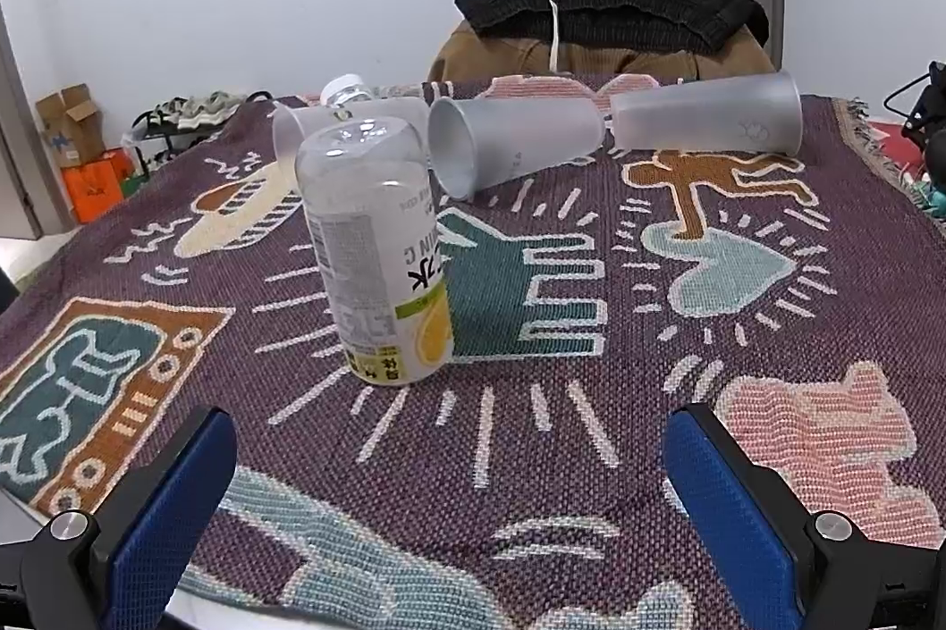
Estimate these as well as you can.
Operator: How much length does the small bottle located at (361, 172) have (centimetres)?
Robot: about 13.5 cm
Operator: How far should the jaws open to grab the small bottle located at (361, 172) (centimetres)?
Robot: about 5.8 cm
Operator: Report the depth value at the patterned blanket located at (495, 507). Answer in centimetres.
Robot: about 21.6 cm
Operator: What is the distance between the camera and the small bottle located at (361, 172) (centimetres)?
Robot: about 23.4 cm
